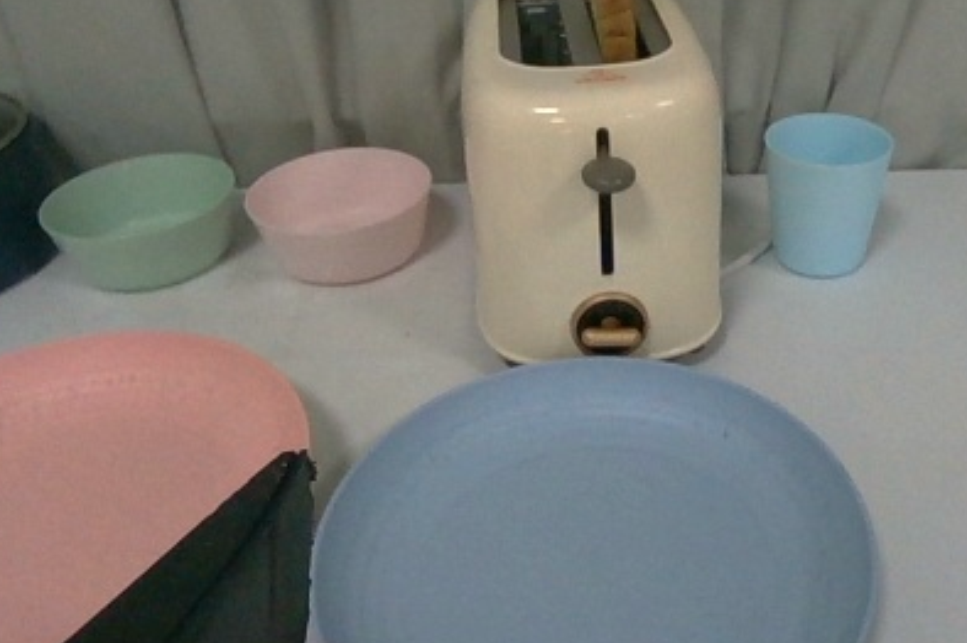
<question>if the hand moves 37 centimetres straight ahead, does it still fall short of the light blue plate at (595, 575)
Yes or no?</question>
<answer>No</answer>
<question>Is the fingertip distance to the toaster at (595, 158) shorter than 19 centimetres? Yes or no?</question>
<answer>No</answer>
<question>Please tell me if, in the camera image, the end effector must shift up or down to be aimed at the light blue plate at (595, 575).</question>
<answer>Down</answer>
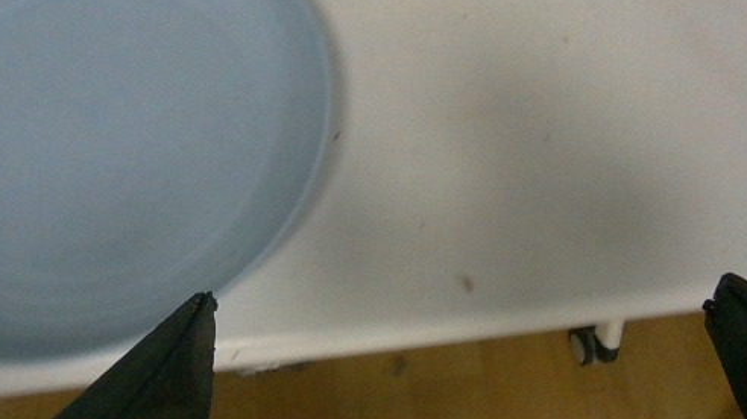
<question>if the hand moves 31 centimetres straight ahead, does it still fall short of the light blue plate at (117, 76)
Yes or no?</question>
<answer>No</answer>
